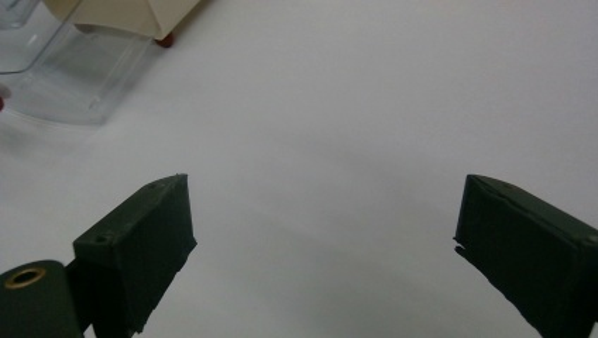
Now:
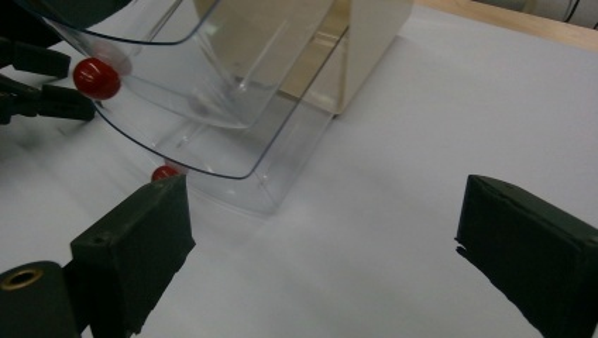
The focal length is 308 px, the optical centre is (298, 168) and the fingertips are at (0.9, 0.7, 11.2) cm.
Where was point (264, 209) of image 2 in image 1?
[92, 123]
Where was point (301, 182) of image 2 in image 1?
[128, 98]
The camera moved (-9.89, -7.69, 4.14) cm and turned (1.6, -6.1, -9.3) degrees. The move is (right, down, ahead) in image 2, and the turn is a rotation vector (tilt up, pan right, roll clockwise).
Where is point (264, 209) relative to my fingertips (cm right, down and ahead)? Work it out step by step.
Same point in image 1: (92, 123)
Lens distortion: small
Corrected for the turn = (92, 123) rotated by (-1.6, 6.1, 9.3) degrees = (146, 106)
Shift in x = 146 - 264 = -118 px
Pixels from centre = 146 - 298 = -152 px
Depth = (focal length × move right - pixels from centre × move ahead) / shift = (308 × (-9.89) - (-152) × 4.14) / (-118) = (-3046.12 - (-629.28)) / (-118) = -2416.84 / (-118) = 20.5 cm
Right of the camera = (x - centre x) × depth / focal length = (264 - 298) × 20.5 / 308 = -2.3 cm
Down from the camera = (y - centre y) × depth / focal length = (209 - 168) × 20.5 / 308 = 2.7 cm
From the fingertips = (right, down, depth) - fingertips = (-2.3, 2.7, 20.5) - (0.9, 0.7, 11.2) = (-3.2, 2.0, 9.3) cm
Would the fingertips close on that exact spot? no
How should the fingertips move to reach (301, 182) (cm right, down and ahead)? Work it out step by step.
Same point in image 1: (128, 98)
Lens distortion: small
Corrected for the turn = (128, 98) rotated by (-1.6, 6.1, 9.3) degrees = (181, 88)
Shift in x = 181 - 301 = -120 px
Pixels from centre = 181 - 298 = -117 px
Depth = (focal length × move right - pixels from centre × move ahead) / shift = (308 × (-9.89) - (-117) × 4.14) / (-120) = (-3046.12 - (-484.38)) / (-120) = -2561.74 / (-120) = 21.3 cm
Right of the camera = (x - centre x) × depth / focal length = (301 - 298) × 21.3 / 308 = 0.2 cm
Down from the camera = (y - centre y) × depth / focal length = (182 - 168) × 21.3 / 308 = 1.0 cm
From the fingertips = (right, down, depth) - fingertips = (0.2, 1.0, 21.3) - (0.9, 0.7, 11.2) = (-0.7, 0.3, 10.1) cm
Would the fingertips close on that exact spot? no
